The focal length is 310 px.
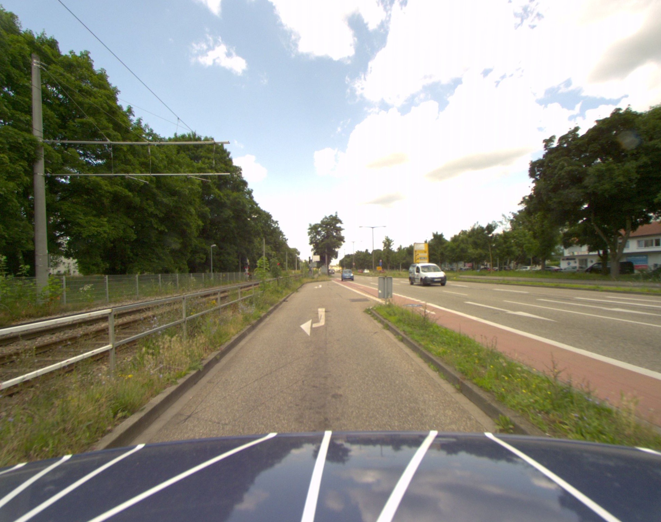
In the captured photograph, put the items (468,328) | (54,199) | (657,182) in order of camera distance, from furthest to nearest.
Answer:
(657,182)
(54,199)
(468,328)

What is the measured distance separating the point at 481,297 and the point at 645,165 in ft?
60.6

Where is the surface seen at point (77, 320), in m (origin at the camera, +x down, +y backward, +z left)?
(2.07, -10.72, 8.83)

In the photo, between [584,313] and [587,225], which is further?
[587,225]

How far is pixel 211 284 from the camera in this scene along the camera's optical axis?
1164 inches

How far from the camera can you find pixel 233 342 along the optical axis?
22.5 ft

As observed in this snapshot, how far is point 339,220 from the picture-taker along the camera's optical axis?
6286 centimetres

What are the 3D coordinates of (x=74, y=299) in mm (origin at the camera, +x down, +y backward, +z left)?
(2076, -16301, 13536)

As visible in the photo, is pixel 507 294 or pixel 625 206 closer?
pixel 507 294

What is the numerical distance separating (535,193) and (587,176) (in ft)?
17.3

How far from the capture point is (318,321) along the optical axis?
32.7 feet

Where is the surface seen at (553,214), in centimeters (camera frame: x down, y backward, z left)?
(-404, -2809, -1984)

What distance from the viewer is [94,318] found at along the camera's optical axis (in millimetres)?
11367

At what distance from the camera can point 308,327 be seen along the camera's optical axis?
29.7ft

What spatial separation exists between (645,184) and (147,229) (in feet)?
131

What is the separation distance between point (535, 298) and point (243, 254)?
40485 mm

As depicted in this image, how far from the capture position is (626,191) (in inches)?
933

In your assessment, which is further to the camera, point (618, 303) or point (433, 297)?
point (433, 297)

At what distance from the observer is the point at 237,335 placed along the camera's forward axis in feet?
24.1

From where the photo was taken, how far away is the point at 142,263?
85.1 ft

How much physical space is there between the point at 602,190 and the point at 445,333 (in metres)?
23.0

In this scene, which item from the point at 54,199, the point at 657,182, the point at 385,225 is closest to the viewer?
the point at 54,199

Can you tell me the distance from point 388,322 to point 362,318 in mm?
1903
